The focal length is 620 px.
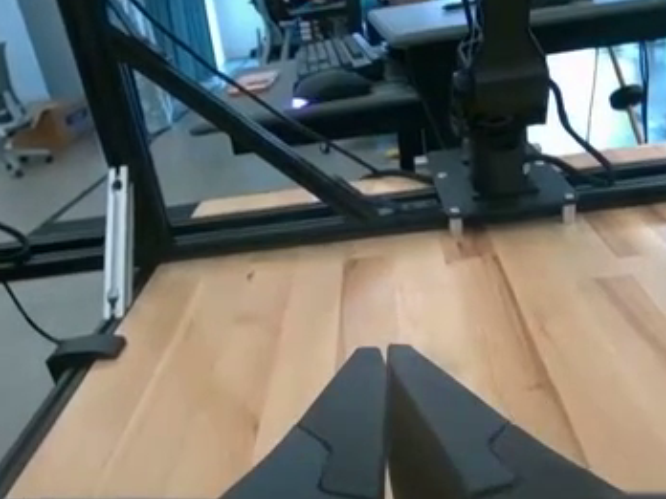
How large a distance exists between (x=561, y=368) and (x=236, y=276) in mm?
306

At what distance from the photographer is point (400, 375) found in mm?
90

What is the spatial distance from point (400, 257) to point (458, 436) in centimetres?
49.9

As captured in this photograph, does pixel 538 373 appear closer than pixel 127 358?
Yes

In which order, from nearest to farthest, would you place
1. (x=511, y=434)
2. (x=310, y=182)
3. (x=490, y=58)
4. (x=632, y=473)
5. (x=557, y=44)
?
(x=511, y=434)
(x=632, y=473)
(x=490, y=58)
(x=310, y=182)
(x=557, y=44)

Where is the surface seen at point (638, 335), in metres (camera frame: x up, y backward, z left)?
(-0.057, -0.409, -0.201)

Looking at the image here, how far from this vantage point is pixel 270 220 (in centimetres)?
66.1

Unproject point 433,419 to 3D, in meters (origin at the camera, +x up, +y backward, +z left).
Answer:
(-0.021, -0.076, -0.012)

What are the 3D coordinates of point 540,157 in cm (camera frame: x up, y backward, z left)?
(9.2, -63.1, -20.9)

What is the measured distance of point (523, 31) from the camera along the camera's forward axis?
20.79 inches

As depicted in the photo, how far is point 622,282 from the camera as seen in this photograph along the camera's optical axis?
47.3cm

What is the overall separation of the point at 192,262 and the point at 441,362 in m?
0.306

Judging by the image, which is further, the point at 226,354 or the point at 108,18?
the point at 108,18

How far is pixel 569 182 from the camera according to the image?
2.057 ft

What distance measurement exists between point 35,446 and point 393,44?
74.3cm

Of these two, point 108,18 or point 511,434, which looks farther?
point 108,18

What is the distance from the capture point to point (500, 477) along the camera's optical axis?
0.062 meters

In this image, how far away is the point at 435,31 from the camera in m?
0.903

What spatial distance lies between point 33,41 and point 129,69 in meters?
4.992

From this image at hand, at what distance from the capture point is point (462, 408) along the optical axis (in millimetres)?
80

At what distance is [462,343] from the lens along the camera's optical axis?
432 millimetres

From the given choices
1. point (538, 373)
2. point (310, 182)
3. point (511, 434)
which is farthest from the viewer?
point (310, 182)

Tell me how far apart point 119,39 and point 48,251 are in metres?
0.248
